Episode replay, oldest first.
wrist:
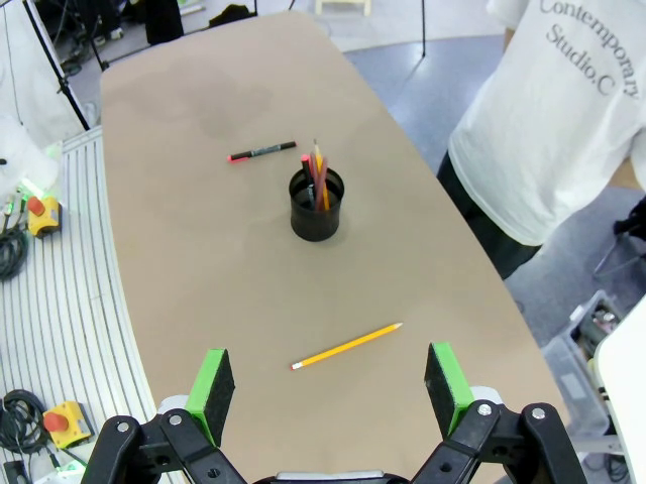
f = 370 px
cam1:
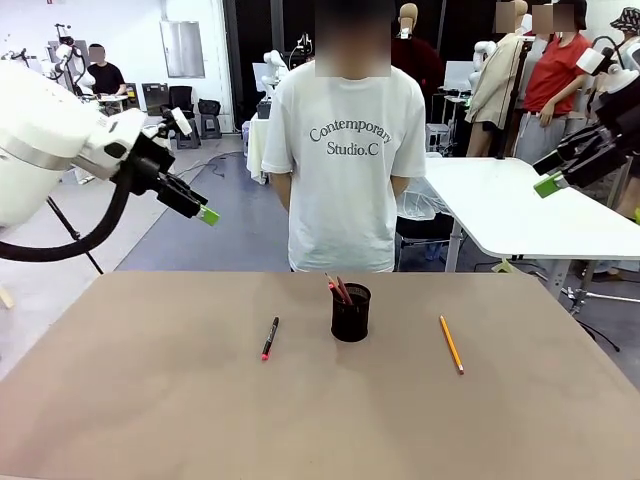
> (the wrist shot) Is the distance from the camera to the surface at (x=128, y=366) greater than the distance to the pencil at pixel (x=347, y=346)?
yes
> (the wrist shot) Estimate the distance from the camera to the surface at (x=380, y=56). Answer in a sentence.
From the lens, the surface at (x=380, y=56) is about 229.0 centimeters away.
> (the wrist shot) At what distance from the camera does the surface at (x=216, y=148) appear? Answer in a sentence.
The surface at (x=216, y=148) sits 67.9 centimeters from the camera.
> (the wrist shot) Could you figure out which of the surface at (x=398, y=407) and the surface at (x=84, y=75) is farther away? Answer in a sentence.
Of the surface at (x=398, y=407) and the surface at (x=84, y=75), the more distant from the viewpoint is the surface at (x=84, y=75).
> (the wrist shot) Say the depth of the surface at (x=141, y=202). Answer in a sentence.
From where the picture was taken, the surface at (x=141, y=202) is about 62.4 centimeters away.
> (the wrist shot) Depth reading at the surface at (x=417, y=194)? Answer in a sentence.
The surface at (x=417, y=194) is at a depth of 65.4 centimeters.
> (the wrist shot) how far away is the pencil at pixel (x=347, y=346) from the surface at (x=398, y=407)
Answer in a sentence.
Between the surface at (x=398, y=407) and the pencil at pixel (x=347, y=346), the distance is 12.0 centimeters.
